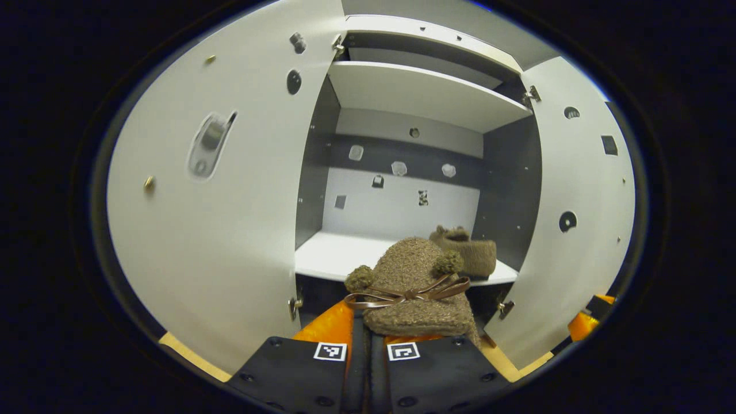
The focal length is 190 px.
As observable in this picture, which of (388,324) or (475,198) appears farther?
(475,198)

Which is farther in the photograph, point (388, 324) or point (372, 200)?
point (372, 200)

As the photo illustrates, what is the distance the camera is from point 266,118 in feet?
0.50

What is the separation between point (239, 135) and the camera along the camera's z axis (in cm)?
12.1

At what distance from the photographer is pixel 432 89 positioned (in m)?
0.34

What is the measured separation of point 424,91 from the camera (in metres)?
0.36

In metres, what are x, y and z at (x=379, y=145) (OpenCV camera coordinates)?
(0.038, -0.219, 0.512)

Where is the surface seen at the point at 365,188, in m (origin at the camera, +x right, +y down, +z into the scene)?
(-0.003, -0.071, 0.534)

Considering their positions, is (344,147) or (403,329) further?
(344,147)

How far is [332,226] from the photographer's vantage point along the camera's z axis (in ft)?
1.78

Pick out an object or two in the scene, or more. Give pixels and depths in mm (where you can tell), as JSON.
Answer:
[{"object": "brown fuzzy shoe", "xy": [416, 284]}, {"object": "back wall", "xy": [402, 201], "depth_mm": 543}]

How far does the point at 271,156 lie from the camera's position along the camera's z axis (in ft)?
0.61

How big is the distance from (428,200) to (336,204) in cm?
28.1

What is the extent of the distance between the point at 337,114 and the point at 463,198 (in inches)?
19.28

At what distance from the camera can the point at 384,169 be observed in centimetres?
52.8

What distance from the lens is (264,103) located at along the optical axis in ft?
0.45

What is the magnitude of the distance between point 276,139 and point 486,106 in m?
0.50

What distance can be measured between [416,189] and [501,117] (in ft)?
1.25
